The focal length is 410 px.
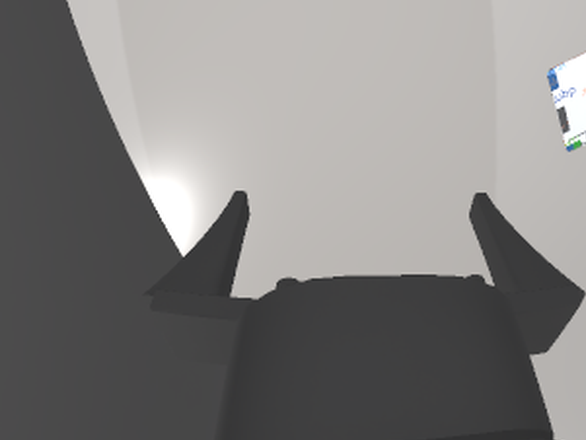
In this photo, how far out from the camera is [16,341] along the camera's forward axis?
34.5 centimetres

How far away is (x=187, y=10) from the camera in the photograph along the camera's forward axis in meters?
0.168

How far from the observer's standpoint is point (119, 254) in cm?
53.7

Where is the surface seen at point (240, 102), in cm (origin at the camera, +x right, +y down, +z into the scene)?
(-2.7, -5.8, 19.6)

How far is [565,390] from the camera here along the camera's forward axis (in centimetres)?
38.1

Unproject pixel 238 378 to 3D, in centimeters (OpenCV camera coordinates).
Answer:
(-0.9, 2.6, 6.2)

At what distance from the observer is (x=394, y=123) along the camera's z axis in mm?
193

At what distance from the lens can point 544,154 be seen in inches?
7.60

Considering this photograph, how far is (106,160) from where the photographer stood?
1.718 ft

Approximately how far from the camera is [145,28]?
0.175 metres

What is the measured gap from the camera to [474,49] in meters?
0.162
